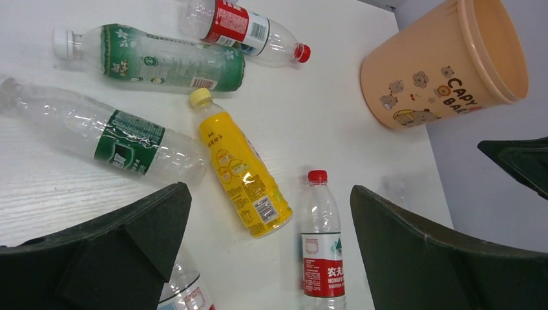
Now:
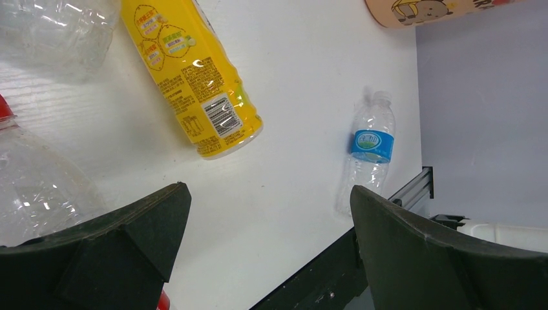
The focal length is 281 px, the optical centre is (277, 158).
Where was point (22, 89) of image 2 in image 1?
hidden
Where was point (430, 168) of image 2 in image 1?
hidden
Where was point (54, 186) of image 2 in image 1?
hidden
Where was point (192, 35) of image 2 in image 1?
[247, 162]
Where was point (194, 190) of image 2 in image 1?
[247, 262]
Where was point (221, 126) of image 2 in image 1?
[265, 216]
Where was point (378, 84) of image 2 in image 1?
[394, 174]
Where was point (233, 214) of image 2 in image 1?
[275, 282]
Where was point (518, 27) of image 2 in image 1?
[514, 117]
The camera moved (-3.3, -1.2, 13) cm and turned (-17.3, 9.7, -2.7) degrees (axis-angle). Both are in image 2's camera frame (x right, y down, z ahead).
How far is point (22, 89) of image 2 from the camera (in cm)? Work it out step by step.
Match in image 1: hidden, so can't triangulate
Estimated depth ≈ 19.4 cm
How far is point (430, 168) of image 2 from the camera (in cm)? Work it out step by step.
Match in image 1: hidden, so can't triangulate
Estimated depth ≈ 77.3 cm
